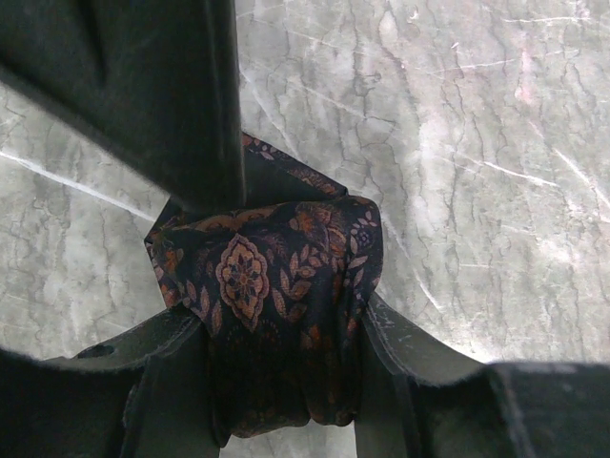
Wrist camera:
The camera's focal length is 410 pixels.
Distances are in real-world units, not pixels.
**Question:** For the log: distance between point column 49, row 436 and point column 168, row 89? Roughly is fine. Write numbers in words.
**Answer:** six centimetres

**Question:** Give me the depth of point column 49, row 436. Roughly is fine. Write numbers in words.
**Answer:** four centimetres

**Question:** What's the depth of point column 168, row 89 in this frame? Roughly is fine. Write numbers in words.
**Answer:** seven centimetres

